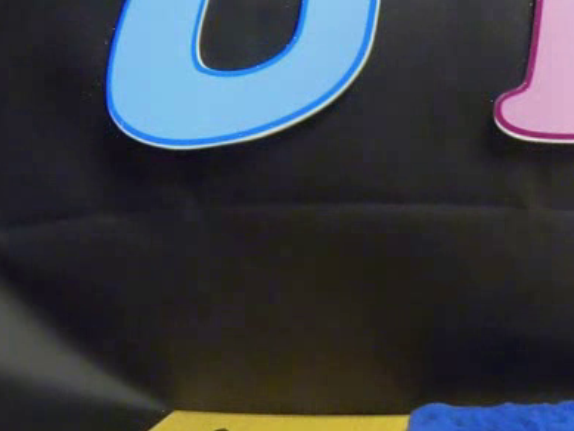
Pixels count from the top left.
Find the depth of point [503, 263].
It's about 412 mm away.
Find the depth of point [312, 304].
It's about 482 mm away.
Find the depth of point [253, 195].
It's about 465 mm away.
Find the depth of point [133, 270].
It's about 533 mm away.
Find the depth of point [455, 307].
It's about 437 mm away.
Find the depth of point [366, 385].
It's about 496 mm away.
